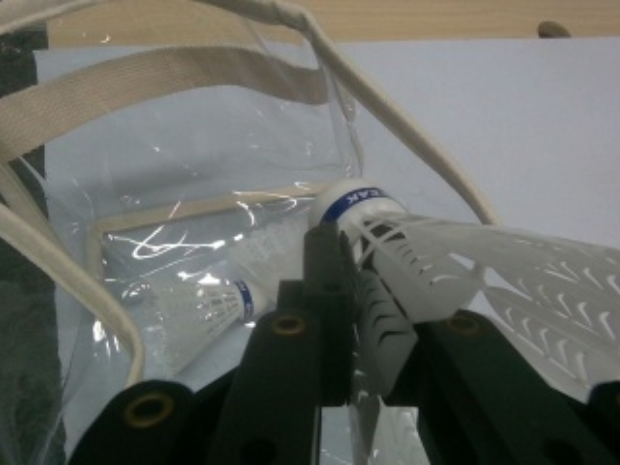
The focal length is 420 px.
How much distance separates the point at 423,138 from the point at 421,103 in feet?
0.945

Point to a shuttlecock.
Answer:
[469,272]

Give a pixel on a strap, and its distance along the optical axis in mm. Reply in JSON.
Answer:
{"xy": [140, 82], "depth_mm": 227}

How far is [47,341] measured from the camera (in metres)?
0.278

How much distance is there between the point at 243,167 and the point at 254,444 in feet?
0.987

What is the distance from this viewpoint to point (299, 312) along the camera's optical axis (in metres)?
0.077

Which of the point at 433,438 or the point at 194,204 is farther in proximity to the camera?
the point at 194,204

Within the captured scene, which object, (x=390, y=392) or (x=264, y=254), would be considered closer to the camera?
(x=390, y=392)

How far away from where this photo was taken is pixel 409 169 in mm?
374

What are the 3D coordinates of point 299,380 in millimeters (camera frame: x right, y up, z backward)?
(-2, -22, -61)

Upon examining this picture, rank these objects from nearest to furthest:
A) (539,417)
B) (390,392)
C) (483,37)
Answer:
(539,417), (390,392), (483,37)

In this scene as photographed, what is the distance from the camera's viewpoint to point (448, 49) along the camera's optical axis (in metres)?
0.430

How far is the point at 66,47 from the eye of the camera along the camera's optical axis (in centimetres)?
34.0

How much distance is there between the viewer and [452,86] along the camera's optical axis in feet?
1.364

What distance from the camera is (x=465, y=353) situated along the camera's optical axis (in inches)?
2.61

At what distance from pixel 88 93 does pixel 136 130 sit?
0.374 feet

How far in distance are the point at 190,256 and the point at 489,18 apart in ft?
1.449

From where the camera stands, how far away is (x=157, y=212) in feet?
1.018

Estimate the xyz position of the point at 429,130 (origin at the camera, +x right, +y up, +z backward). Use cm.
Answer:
(11.1, 9.5, -39.3)
